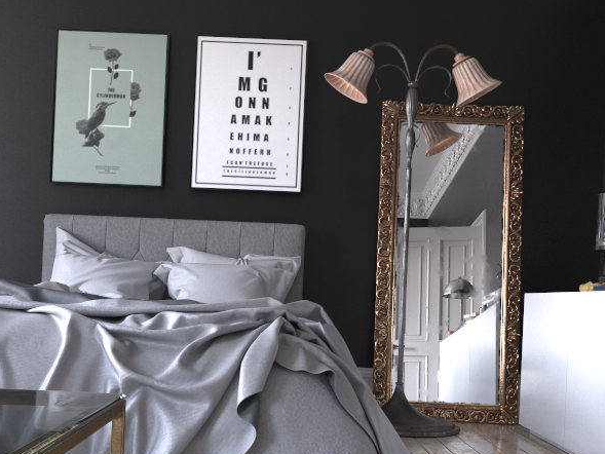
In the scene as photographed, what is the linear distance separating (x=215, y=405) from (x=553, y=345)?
248 cm

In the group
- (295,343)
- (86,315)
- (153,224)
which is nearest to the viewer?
(295,343)

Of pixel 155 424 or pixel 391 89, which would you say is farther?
pixel 391 89

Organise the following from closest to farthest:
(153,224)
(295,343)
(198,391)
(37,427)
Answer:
(37,427) < (198,391) < (295,343) < (153,224)

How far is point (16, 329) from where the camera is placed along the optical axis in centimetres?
370

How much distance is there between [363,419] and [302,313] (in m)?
0.70

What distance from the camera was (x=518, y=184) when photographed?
20.9 ft

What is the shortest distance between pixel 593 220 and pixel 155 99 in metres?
3.17

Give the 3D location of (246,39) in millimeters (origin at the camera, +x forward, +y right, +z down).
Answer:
(6449, -394, -1296)

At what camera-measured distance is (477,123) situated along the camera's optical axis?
6.44m

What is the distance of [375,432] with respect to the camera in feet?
11.7

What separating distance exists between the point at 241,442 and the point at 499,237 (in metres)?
3.41

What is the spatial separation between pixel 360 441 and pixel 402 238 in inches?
117

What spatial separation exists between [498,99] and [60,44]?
10.1ft

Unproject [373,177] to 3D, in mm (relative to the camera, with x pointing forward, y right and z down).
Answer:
(6441, 495, -345)

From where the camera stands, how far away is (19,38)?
6.47 m

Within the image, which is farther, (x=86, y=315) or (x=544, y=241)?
(x=544, y=241)

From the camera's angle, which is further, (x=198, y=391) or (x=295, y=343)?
(x=295, y=343)

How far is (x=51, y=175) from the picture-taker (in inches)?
249

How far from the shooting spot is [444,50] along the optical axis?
6524mm

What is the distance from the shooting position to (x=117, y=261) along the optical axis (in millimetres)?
5795

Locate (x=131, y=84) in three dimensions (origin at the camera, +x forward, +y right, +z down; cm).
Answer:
(640, -119, -98)

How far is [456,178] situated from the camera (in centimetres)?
638
